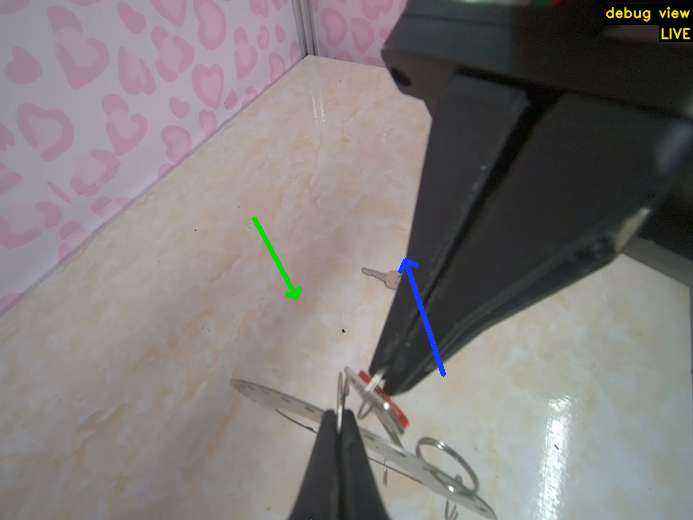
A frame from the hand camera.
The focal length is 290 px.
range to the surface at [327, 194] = 43.7 centimeters
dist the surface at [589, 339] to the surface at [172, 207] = 55.8 centimeters
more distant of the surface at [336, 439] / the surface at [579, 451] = the surface at [579, 451]
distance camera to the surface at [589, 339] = 29.8 centimeters
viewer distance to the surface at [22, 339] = 34.6 centimeters
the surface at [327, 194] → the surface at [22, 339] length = 42.5 centimeters
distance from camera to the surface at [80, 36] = 37.1 centimeters
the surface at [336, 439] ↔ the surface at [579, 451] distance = 28.1 centimeters
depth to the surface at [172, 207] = 44.9 centimeters
